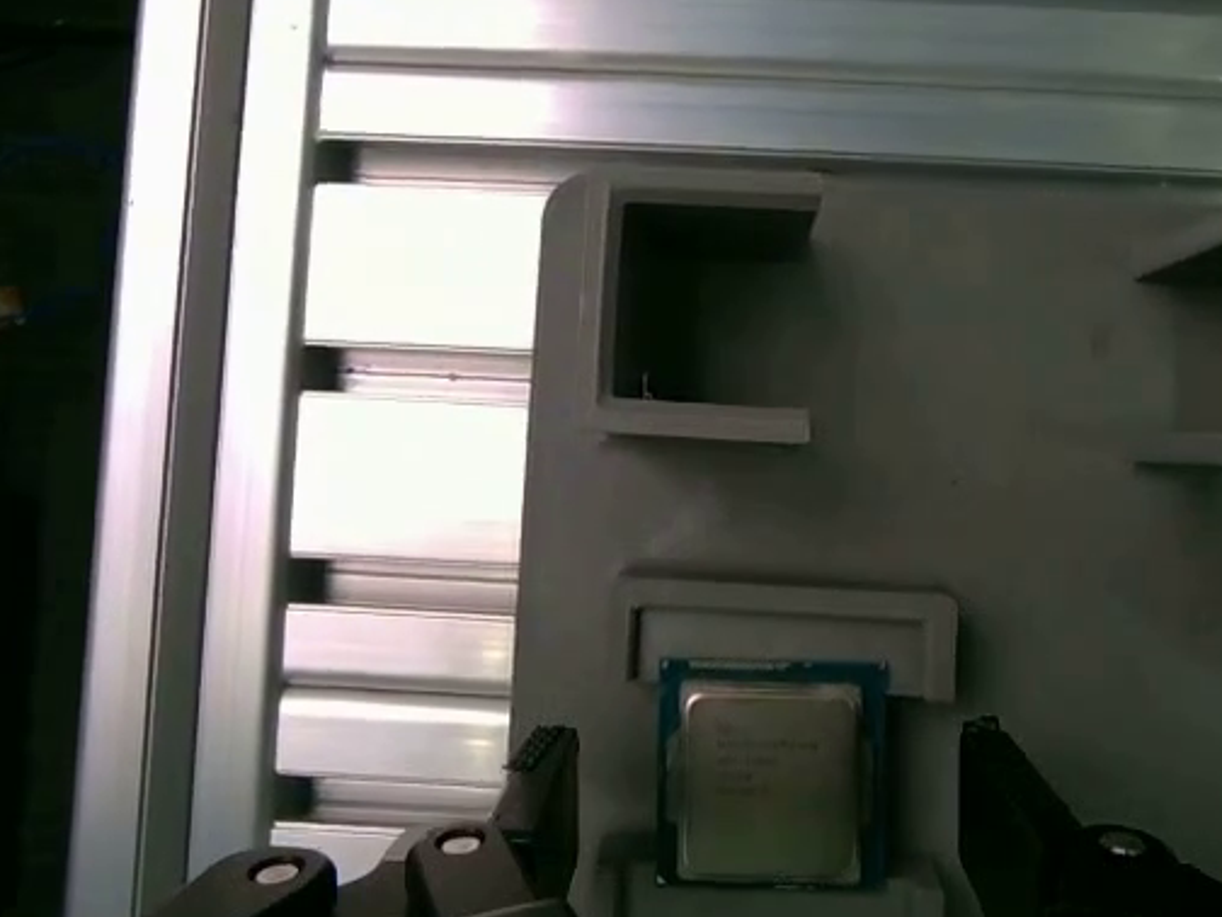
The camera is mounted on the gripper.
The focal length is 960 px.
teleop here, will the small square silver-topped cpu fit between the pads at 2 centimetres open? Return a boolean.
false
